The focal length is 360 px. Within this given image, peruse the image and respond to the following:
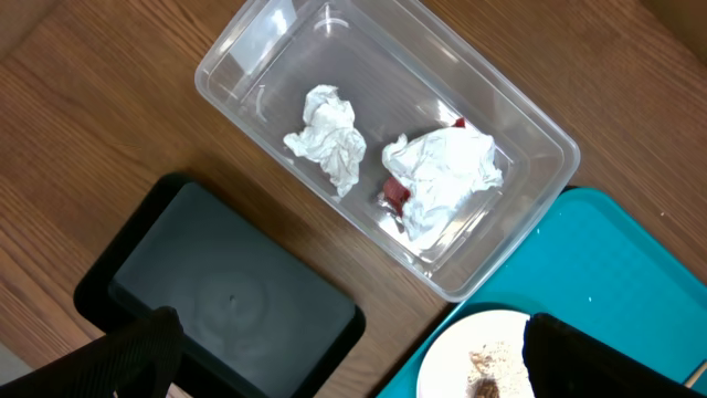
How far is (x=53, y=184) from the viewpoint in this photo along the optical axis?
15.95 inches

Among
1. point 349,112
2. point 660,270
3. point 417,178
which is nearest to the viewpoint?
point 417,178

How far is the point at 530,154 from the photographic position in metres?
0.42

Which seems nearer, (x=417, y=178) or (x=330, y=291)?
(x=417, y=178)

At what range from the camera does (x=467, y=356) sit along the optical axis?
416 mm

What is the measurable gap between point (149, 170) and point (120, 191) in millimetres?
41

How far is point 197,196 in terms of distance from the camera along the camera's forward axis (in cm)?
40.8

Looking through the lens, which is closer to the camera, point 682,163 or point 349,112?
point 349,112

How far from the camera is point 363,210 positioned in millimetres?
416

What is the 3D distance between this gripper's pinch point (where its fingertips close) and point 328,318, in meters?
0.34

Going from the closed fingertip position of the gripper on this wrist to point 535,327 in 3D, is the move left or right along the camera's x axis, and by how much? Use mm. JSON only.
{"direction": "right", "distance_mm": 47}

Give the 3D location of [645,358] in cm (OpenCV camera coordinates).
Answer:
(35.5, 19.4, 43.5)

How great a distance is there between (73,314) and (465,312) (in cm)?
45.5

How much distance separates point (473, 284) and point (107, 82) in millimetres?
449

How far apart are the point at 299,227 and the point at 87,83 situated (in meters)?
0.29

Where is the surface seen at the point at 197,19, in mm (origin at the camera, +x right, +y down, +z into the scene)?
(-181, -206, 407)

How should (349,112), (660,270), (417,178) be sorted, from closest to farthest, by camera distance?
(417,178), (349,112), (660,270)

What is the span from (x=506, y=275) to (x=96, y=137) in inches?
19.75

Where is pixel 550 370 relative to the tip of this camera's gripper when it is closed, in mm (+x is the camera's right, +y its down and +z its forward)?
(47, 7, -11)

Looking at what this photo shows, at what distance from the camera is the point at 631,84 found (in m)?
0.43

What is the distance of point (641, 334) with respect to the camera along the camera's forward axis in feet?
1.42

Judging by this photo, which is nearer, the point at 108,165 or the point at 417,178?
the point at 417,178

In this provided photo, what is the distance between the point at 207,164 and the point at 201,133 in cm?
3.6

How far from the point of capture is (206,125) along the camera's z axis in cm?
41.0

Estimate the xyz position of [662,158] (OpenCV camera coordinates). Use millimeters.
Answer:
(374, -50, 433)

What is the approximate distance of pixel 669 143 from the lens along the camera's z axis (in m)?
0.43

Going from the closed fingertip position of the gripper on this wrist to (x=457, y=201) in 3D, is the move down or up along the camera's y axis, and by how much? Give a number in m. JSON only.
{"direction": "up", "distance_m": 0.032}
